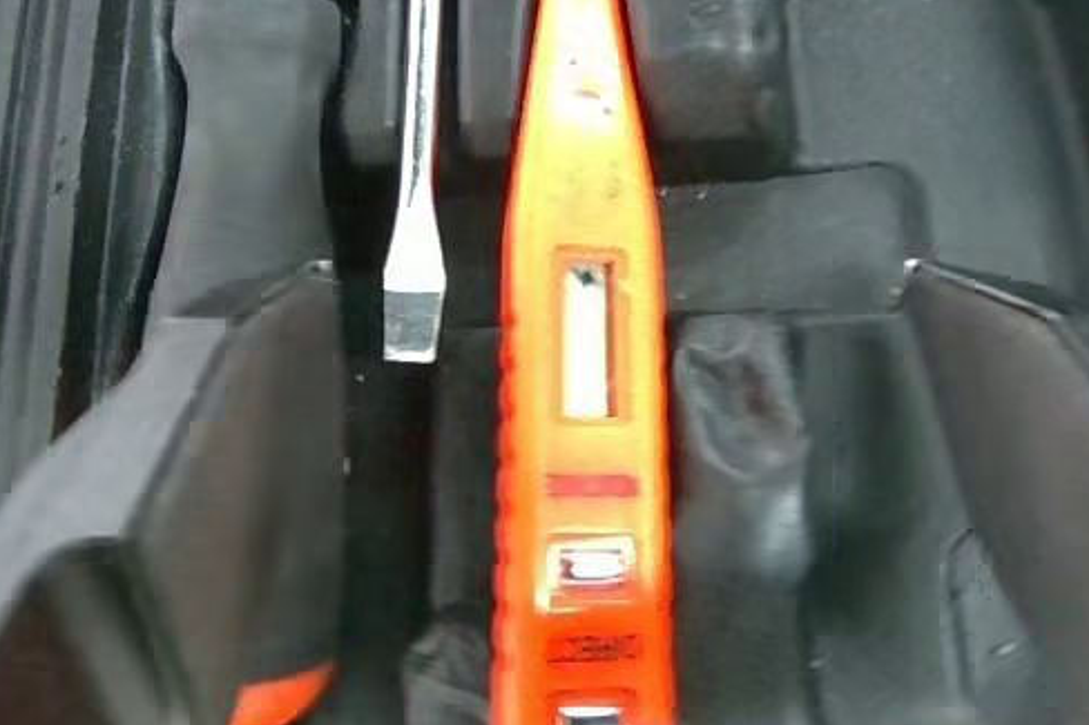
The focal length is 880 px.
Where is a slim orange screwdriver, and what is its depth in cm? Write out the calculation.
Location: (583, 333)
Edge pixels: (505, 265), (661, 265)
Apparent size = 661 - 505 = 156 px
Real size ~ 1.8 cm
Depth = focal length * real size / apparent size = 880 * 1.8 / 156 = 10.2 cm
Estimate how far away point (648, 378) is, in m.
0.098
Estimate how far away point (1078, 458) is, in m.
0.073
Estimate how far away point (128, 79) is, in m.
0.113
